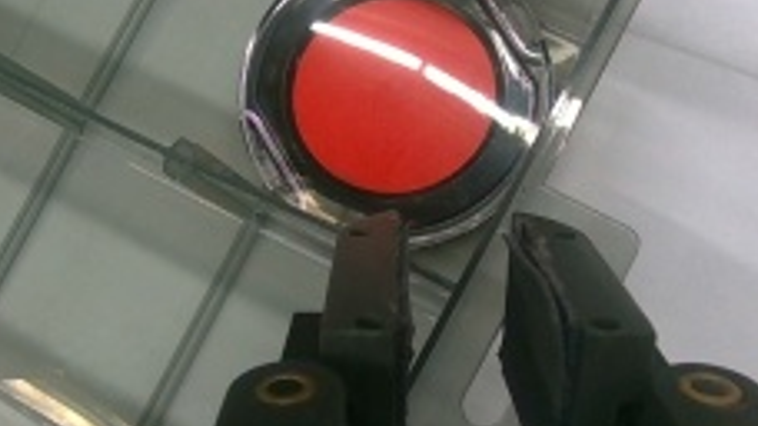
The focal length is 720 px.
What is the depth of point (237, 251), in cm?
14.9
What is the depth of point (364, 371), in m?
0.075
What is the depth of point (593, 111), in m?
0.145
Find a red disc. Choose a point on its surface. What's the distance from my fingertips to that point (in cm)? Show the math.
Where the fingertips would meet: pixel (454, 315), depth ≈ 11.2 cm
Red disc: pixel (397, 78), depth ≈ 13.9 cm
Forward = object depth - fingertip depth = 13.9 - 11.2 = 2.7 cm
Right of the fingertips ≈ -0.9 cm
Down from the fingertips ≈ -4.3 cm
Distance = √(forward² + right² + down²) = √(2.7² + (-0.9)² + (-4.3)²) = 5.2 cm
